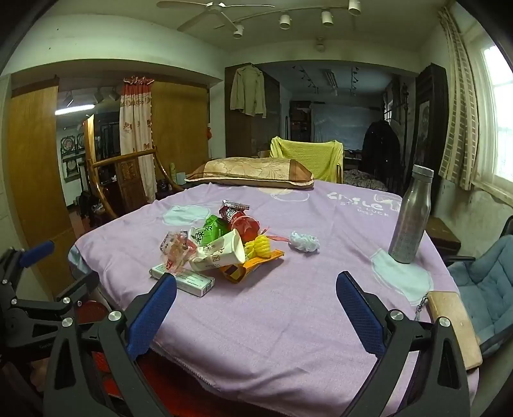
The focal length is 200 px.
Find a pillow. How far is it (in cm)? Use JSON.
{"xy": [278, 173], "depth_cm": 86.9}
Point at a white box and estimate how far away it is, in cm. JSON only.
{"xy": [196, 284], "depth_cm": 27.9}
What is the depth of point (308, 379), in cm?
15.3
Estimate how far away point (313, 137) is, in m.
4.951
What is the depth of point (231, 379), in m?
0.167
